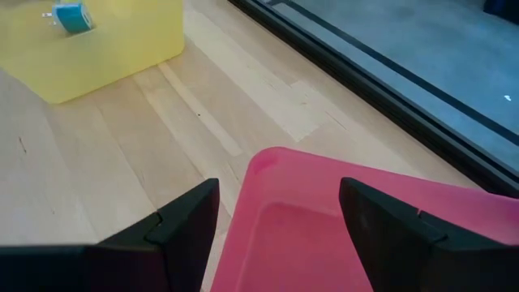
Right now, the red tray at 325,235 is 0.123m from the gripper tips.
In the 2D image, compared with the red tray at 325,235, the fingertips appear higher.
